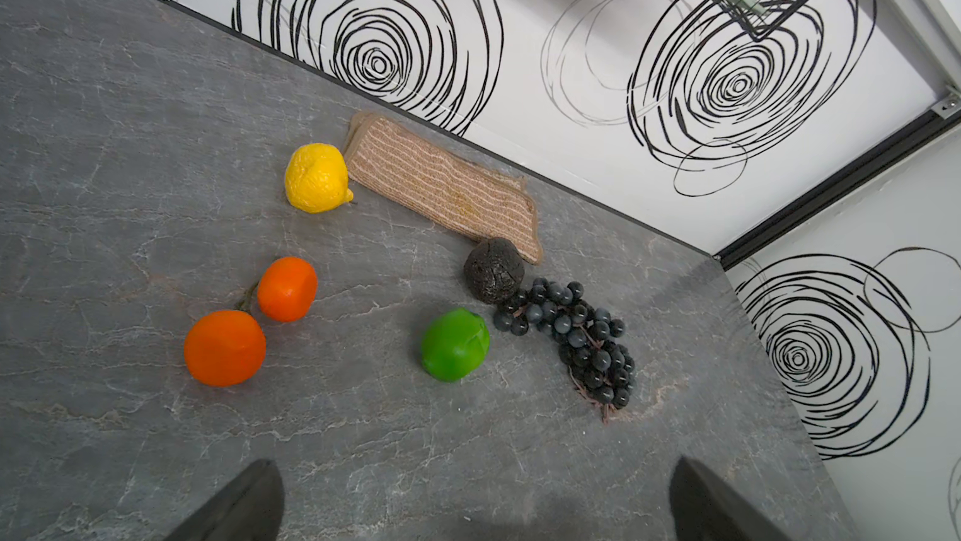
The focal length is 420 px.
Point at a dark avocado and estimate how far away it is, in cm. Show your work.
Pixel: (493, 270)
Endpoints: (468, 289), (519, 252)
Size in the image = √((519 − 468)² + (289 − 252)²) = 63 px
Actual size ≈ 5.9 cm
Depth = focal length × actual size / size in the image = 420 × 5.9 / 63 = 39.3 cm
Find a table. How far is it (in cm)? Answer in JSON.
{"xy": [42, 147], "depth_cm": 28.7}
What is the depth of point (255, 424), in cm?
26.5
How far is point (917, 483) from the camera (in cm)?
57.5
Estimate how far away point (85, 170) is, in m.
0.29
